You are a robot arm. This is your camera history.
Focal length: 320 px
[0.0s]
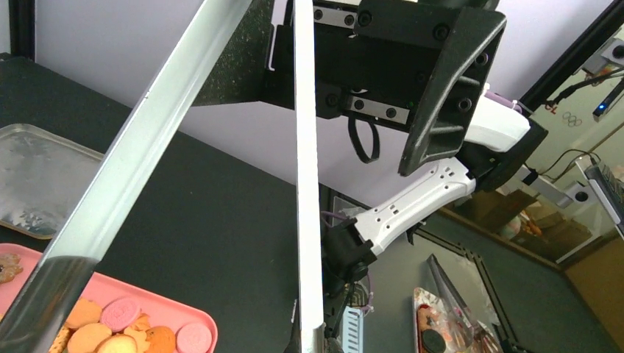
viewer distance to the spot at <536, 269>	120.1 in
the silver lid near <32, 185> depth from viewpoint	18.5 in
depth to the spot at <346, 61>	7.1 in
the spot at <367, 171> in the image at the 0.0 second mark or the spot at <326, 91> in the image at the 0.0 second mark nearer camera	The spot at <326, 91> in the image at the 0.0 second mark
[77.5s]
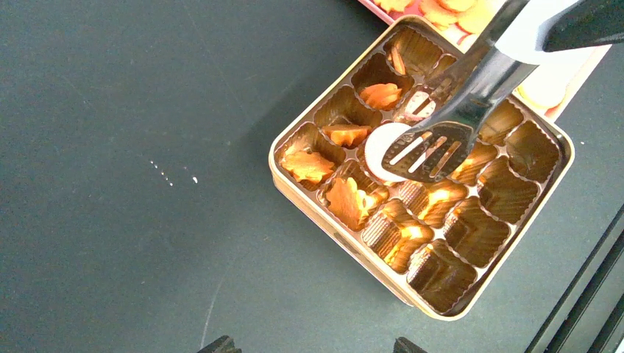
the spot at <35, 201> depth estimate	10.4 in
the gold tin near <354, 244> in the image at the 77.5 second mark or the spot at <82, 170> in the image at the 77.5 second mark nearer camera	The gold tin near <354, 244> in the image at the 77.5 second mark
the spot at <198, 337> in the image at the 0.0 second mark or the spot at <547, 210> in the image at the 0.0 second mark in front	The spot at <198, 337> in the image at the 0.0 second mark
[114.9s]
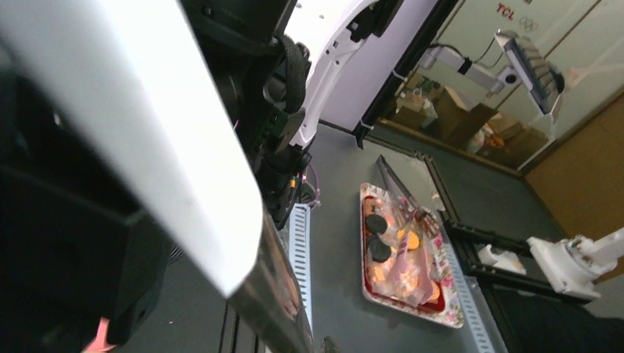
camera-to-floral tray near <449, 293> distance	24.5 in
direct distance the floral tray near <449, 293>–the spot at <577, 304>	18.3 in
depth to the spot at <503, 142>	130.8 in
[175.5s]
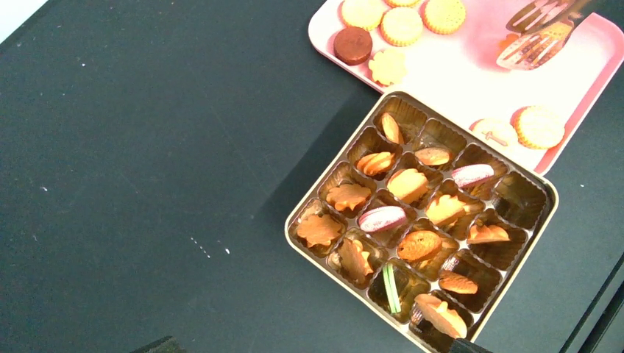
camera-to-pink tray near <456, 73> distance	14.1 in
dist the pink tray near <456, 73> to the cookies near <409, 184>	6.1 in
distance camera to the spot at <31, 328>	13.0 in
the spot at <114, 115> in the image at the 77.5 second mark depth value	11.2 in
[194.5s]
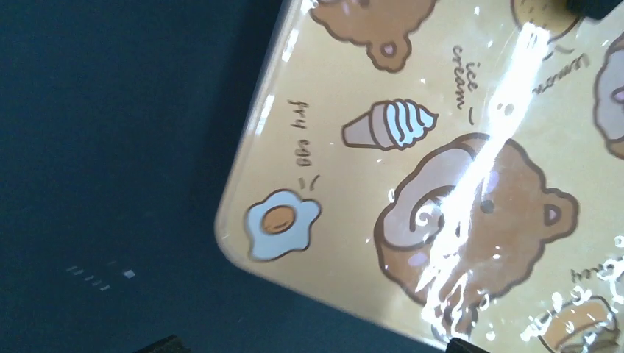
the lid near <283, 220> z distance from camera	5.4 in
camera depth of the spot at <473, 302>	5.4 in
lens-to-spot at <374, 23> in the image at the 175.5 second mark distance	14.6 in
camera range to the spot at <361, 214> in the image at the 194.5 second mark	5.4 in
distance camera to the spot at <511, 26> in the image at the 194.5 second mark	4.9 in
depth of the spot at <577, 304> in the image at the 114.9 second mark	32.0 in
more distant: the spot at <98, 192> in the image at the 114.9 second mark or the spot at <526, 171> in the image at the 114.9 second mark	The spot at <526, 171> in the image at the 114.9 second mark
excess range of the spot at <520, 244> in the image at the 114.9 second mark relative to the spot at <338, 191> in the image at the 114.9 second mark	6.2 in
